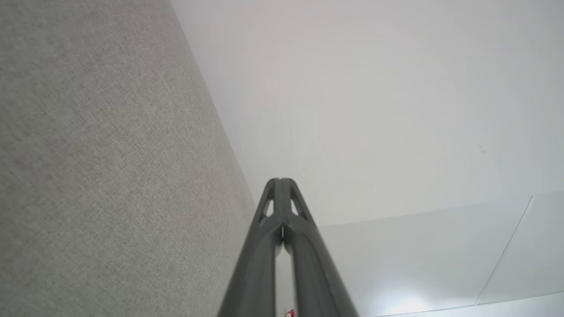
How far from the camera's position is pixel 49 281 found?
0.417 ft

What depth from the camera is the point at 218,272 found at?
0.304 m

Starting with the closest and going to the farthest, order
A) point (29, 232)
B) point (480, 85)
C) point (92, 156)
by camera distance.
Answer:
point (29, 232) < point (92, 156) < point (480, 85)

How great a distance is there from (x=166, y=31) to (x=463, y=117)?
23.92 inches

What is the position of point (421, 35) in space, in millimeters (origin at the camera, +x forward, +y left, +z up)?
(431, -265, 235)

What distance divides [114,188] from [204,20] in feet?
1.392

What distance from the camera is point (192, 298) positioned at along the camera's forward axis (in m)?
0.245

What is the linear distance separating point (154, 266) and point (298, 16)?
18.45 inches

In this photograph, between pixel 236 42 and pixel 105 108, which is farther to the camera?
pixel 236 42

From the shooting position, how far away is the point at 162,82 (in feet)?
0.846

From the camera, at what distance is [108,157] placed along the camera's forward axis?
173 mm

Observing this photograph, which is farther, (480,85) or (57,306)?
(480,85)

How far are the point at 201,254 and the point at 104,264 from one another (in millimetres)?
122

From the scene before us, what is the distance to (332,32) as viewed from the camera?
45.8 centimetres

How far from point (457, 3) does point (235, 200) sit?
525 millimetres

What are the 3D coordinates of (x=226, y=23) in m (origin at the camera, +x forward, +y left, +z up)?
(0.465, 0.113, 0.277)

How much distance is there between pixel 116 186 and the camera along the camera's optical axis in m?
0.176

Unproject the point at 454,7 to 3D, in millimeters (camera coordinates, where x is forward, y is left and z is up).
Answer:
(397, -311, 272)

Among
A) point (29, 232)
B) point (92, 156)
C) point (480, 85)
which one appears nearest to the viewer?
point (29, 232)

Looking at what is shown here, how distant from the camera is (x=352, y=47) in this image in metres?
0.470

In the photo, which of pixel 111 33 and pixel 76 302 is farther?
pixel 111 33

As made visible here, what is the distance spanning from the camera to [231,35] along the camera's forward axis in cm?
47.7
